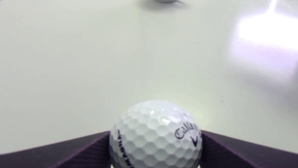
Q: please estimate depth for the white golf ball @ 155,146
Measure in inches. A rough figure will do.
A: The camera is 4 in from the white golf ball @ 155,146.
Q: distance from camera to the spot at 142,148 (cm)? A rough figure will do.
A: Roughly 11 cm.
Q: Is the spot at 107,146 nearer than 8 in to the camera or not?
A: yes
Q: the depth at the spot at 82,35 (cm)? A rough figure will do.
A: Close to 43 cm.
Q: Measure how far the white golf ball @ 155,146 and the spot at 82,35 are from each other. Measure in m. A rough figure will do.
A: That's roughly 0.37 m.
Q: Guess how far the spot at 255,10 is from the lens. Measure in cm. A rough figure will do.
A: Depth: 53 cm.
